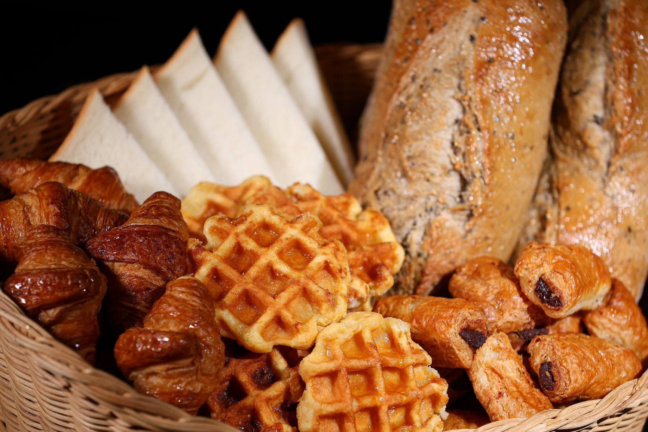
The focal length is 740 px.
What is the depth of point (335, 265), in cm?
36.9
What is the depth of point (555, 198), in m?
0.475
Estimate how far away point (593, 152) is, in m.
0.466
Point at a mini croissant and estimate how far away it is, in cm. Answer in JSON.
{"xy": [141, 258], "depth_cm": 33.9}
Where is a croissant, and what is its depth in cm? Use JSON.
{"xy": [176, 347], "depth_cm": 29.7}
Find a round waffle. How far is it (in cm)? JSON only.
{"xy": [271, 277], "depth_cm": 37.5}
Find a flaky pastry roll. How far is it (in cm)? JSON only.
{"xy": [580, 365], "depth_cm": 36.3}
